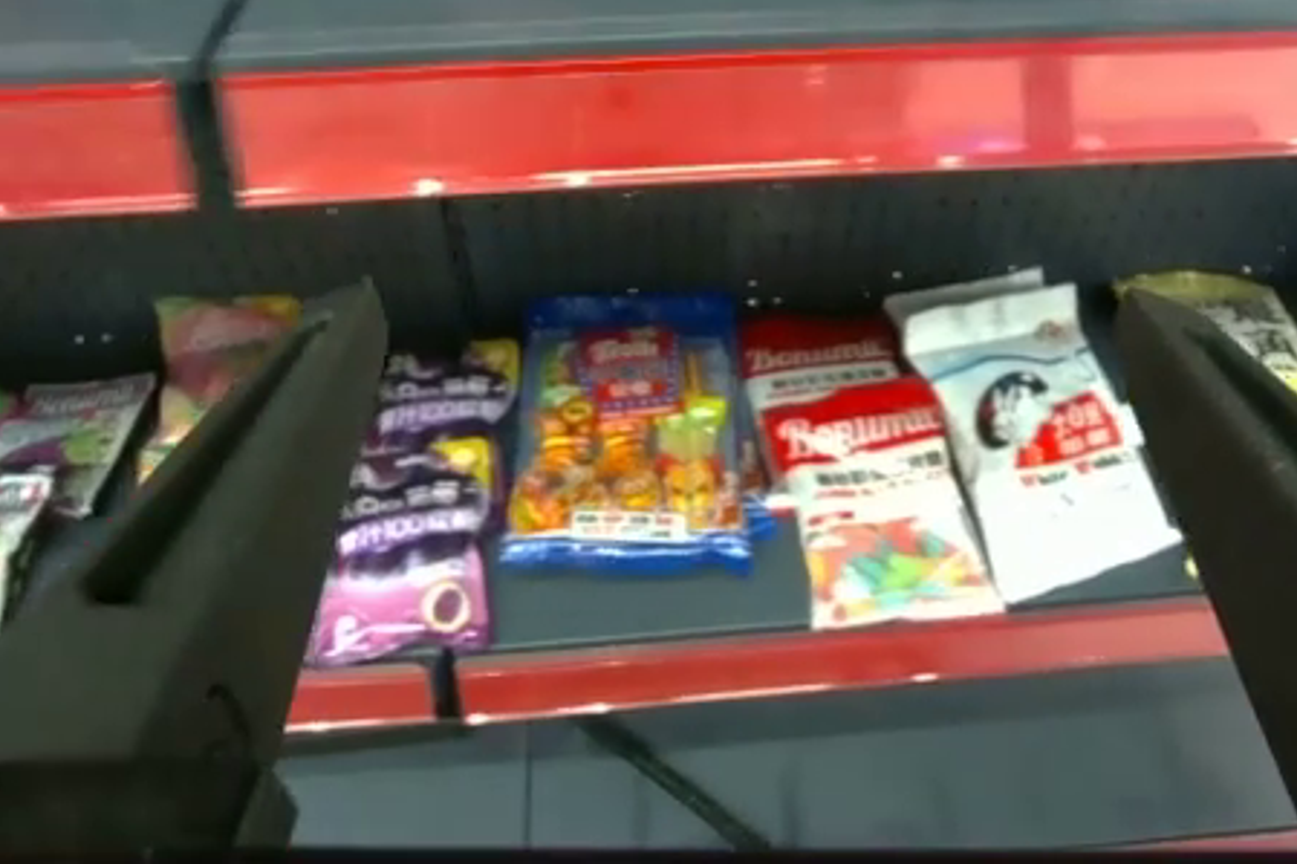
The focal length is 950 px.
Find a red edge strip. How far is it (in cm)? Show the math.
Location: (463, 128)
Endpoints: (913, 43), (919, 167)
Size in the image = sqrt((919 - 913)^2 + (167 - 43)^2) = 124 px
Actual size: about 3.9 cm
Distance from the camera = focal length * actual size / size in the image = 950 * 3.9 / 124 = 29.9 cm
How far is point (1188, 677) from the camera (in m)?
0.990
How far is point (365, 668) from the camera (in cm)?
59.0
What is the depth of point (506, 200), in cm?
70.5
